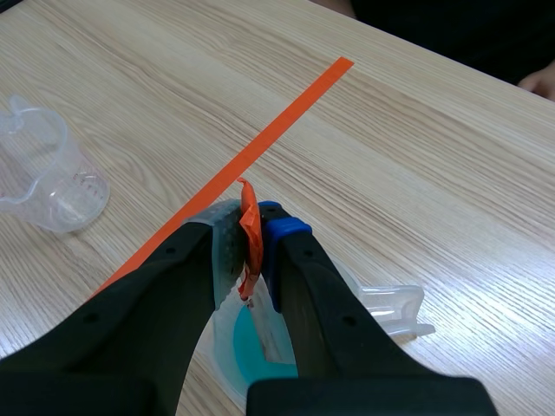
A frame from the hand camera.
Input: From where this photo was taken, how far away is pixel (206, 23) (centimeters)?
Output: Maybe 45.7 centimeters.
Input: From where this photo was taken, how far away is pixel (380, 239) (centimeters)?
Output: Maybe 29.6 centimeters.
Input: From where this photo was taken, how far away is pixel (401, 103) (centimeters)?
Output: Maybe 35.7 centimeters.
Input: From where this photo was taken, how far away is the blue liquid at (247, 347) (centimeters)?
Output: Maybe 24.5 centimeters.
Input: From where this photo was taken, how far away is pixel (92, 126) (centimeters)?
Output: Maybe 39.7 centimeters.
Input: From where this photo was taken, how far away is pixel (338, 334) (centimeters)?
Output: Maybe 6.2 centimeters.
